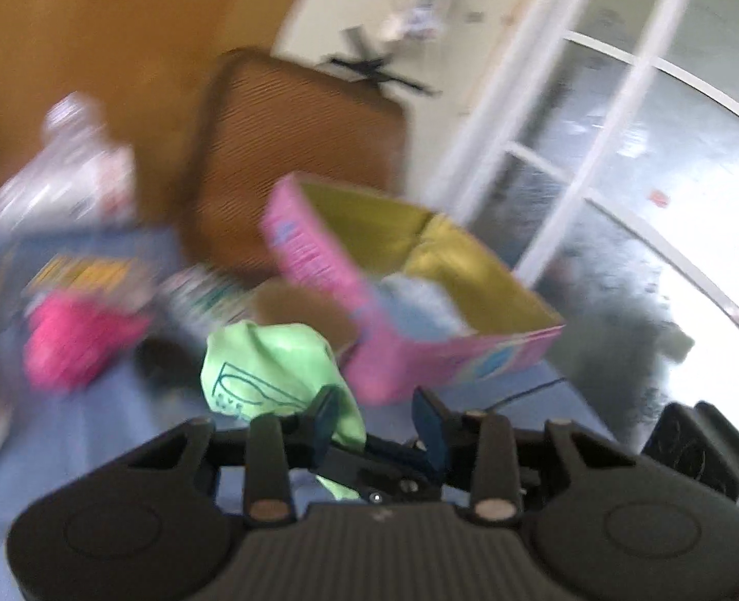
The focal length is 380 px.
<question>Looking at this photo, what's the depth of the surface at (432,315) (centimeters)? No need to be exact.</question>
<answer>The depth is 43 cm.</answer>
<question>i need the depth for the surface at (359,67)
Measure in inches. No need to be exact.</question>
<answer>It's 19 in away.</answer>
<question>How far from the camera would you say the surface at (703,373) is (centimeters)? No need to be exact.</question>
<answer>41 cm.</answer>
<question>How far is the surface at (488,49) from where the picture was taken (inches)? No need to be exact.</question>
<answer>The depth is 23 in.</answer>
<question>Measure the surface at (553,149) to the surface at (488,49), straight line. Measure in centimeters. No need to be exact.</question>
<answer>Estimated: 23 cm.</answer>
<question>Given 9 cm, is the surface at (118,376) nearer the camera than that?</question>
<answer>No.</answer>
